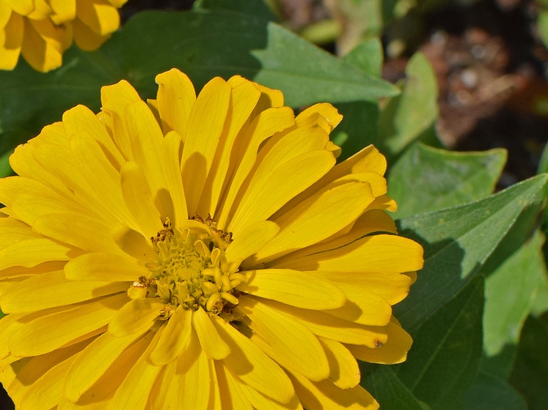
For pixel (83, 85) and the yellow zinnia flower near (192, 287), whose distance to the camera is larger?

Pixel (83, 85)

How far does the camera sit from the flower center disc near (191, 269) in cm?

20.7 centimeters

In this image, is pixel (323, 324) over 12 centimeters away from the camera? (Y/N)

Y

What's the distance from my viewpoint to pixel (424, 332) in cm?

23.0 centimeters

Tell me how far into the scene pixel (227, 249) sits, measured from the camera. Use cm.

20.4 centimeters

